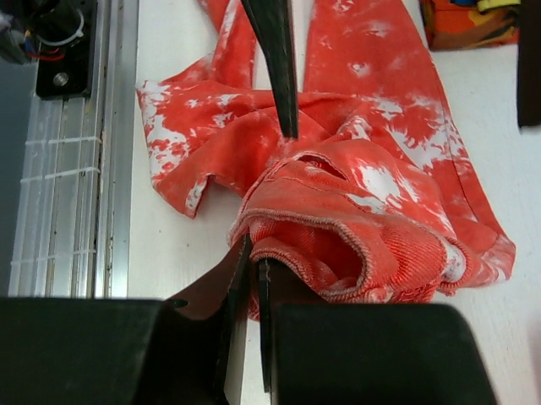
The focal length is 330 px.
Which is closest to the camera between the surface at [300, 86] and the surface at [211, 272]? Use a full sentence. Comparing the surface at [300, 86] and the surface at [211, 272], the smaller distance from the camera belongs to the surface at [211, 272].
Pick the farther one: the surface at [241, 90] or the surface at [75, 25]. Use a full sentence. From the camera's viewpoint, the farther of the surface at [241, 90] and the surface at [75, 25] is the surface at [75, 25].
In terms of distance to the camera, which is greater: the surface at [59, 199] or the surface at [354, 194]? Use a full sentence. From the camera's viewpoint, the farther of the surface at [59, 199] and the surface at [354, 194] is the surface at [59, 199].
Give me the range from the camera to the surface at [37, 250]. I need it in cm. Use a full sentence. Relative to the camera, the surface at [37, 250] sits at a depth of 38.5 centimeters.
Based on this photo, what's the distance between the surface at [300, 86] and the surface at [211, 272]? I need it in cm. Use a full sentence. Measured point to point, the surface at [300, 86] and the surface at [211, 272] are 38.5 centimeters apart.
